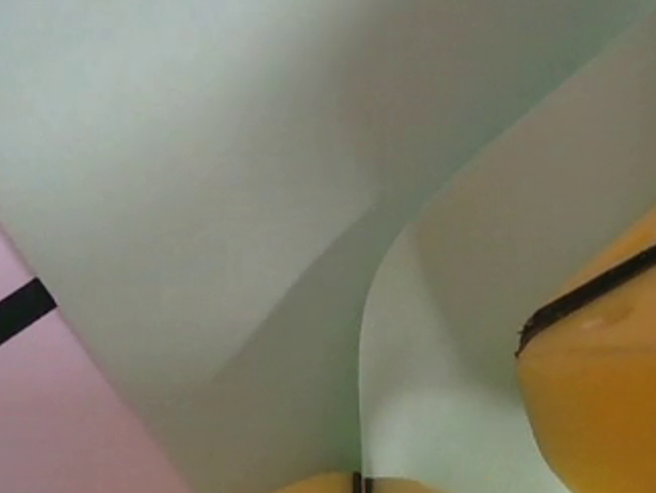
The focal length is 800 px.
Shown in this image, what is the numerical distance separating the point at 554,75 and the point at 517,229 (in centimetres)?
2.1

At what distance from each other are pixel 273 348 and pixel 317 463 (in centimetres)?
1.5

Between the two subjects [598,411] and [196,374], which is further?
[196,374]

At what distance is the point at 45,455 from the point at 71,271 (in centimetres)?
2.0

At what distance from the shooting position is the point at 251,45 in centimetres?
9.5

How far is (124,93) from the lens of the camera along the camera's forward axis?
9.1 centimetres

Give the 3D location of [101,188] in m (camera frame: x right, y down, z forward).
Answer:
(-0.025, -0.006, 0.090)

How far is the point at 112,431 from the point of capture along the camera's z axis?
90 millimetres

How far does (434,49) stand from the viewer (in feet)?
0.330

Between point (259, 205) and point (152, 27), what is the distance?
24 mm

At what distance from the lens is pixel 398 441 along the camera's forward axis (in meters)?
0.098

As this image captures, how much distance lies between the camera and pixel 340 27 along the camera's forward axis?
0.098 metres

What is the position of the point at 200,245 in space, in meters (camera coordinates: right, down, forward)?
(-0.015, 0.000, 0.093)

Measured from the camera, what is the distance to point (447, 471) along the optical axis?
0.099 m

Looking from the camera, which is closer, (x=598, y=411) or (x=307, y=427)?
(x=598, y=411)

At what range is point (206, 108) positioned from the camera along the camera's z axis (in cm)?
9.4

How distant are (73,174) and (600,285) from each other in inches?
2.28

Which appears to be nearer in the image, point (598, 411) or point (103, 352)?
point (598, 411)

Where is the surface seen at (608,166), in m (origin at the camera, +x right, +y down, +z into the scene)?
(0.038, -0.011, 0.106)

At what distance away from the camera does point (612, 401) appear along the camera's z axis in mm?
67
